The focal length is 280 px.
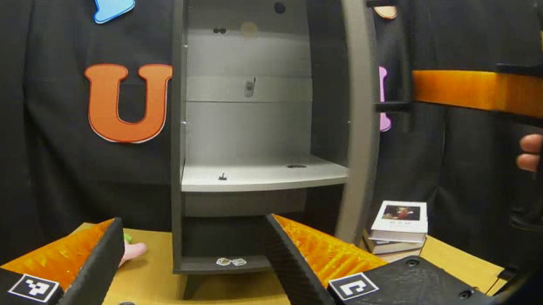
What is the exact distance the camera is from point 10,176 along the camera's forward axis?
2.007ft

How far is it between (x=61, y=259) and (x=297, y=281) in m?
0.100

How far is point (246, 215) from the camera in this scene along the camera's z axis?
758 millimetres

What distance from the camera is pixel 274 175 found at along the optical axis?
52.8 centimetres

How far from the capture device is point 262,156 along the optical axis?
73.0cm

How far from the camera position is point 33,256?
79 mm

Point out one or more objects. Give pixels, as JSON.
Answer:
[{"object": "cabinet door", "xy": [355, 70]}]

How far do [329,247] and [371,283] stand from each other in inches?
1.63

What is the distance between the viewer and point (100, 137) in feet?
2.505

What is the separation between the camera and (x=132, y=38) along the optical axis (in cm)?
76.0

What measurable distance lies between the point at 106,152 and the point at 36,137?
0.276 metres

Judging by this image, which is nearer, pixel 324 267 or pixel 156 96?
pixel 324 267

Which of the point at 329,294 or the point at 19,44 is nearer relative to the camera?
the point at 329,294

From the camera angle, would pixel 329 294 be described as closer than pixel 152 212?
Yes

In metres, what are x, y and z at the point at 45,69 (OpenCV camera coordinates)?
(-0.739, -0.286, 0.658)

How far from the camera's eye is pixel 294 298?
110mm

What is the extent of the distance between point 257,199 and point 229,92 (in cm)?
33.3

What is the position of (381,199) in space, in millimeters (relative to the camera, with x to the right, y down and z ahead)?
(456, 230, 1079)
